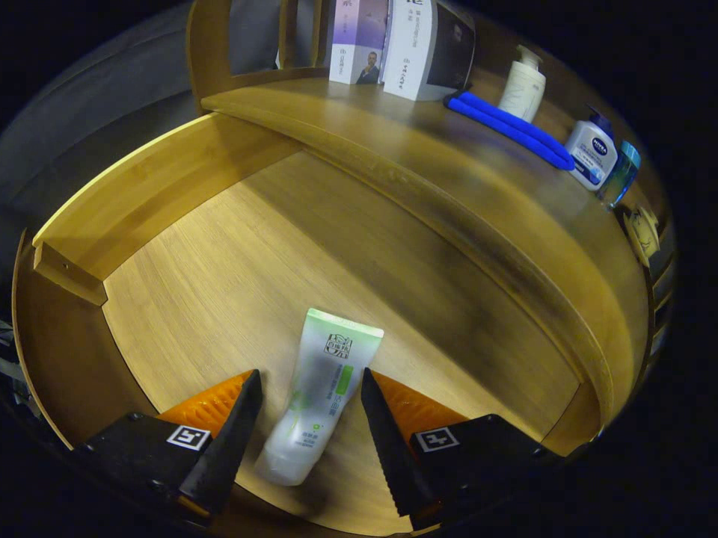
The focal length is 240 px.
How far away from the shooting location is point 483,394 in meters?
0.154

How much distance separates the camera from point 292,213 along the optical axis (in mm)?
219

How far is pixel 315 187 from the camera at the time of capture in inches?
9.52

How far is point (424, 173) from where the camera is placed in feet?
0.322

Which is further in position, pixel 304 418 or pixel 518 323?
pixel 518 323

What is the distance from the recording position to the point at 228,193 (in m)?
0.220

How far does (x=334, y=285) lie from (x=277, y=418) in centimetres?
12.2

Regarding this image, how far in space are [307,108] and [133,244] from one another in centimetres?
20.9

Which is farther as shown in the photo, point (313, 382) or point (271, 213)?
point (271, 213)

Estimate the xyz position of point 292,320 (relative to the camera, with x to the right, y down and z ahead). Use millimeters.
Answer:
(-47, 42, 168)

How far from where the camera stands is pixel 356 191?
246 mm

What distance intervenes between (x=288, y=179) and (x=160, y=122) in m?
0.702

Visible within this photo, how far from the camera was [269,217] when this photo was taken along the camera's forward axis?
21.3cm

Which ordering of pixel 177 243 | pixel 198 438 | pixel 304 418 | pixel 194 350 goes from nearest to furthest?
pixel 198 438, pixel 304 418, pixel 194 350, pixel 177 243

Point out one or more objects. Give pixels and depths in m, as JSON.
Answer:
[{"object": "drawer", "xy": [194, 299], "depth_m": 0.161}, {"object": "tube", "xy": [321, 396], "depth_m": 0.126}, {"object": "table", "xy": [433, 172], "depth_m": 0.100}]

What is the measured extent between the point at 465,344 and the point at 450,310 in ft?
0.114

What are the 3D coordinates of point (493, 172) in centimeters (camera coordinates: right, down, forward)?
(7.9, -6.2, 11.3)

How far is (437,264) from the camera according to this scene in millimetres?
210
